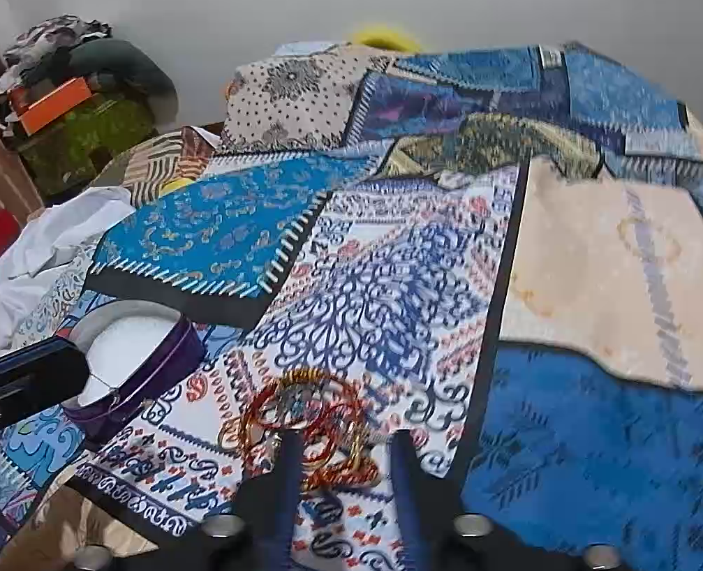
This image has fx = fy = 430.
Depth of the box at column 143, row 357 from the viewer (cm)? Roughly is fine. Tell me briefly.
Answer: I'd estimate 24 cm.
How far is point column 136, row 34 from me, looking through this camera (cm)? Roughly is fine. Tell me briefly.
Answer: Depth: 142 cm.
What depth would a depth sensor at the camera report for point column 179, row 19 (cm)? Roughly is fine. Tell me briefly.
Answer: Close to 137 cm.
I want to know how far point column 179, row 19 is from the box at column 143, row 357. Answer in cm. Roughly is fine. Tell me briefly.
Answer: approx 167 cm
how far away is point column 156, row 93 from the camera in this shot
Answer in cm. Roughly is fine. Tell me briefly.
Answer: I'd say 158 cm.
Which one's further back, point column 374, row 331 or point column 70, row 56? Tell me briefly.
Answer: Point column 70, row 56 is deeper.
